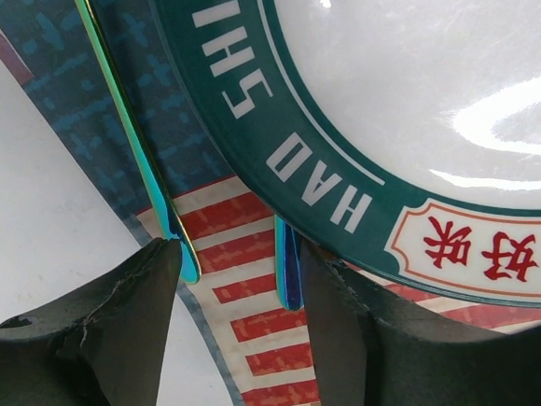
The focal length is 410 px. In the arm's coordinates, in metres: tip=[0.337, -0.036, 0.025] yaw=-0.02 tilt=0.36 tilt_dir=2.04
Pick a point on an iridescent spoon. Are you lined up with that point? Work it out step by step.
Iridescent spoon: at (173, 223)
Spot straight below the gripper: (239, 235)
Error right in the picture ≈ -0.024 m
Error up in the picture ≈ 0.006 m
Picture right, in the arm's axes = (cos(yaw), sin(yaw)) = (cos(-0.02), sin(-0.02)) = (1.000, -0.020)
Picture up, in the arm's axes = (-sin(yaw), cos(yaw)) = (0.020, 1.000)
Move = error right × picture right + error up × picture up = -0.024 × (1.000, -0.020) + 0.006 × (0.020, 1.000) = (-0.024, 0.006) m
Goal = tip + move = (0.337, -0.036) + (-0.024, 0.006) = (0.313, -0.030) m
Length of the move = √((-0.024)² + 0.006²) = 0.025 m
Lined up (within 0.02 m)? 0.025 ≥ 0.02, so no
